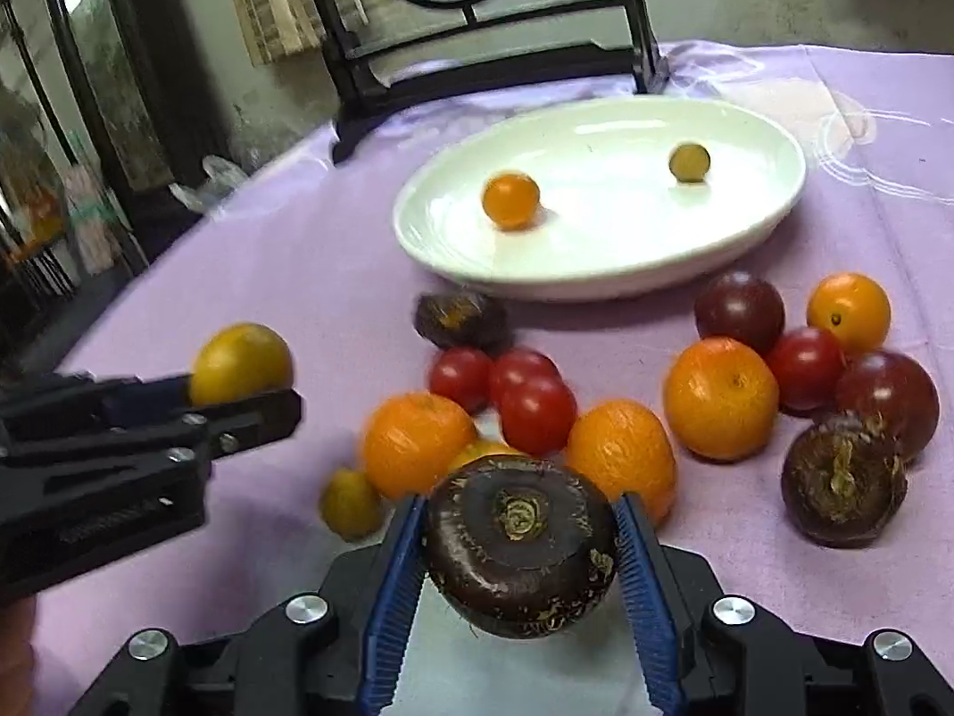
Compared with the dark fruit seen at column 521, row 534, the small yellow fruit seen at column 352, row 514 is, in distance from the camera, farther.
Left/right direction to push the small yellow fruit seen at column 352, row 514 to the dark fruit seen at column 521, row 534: right.
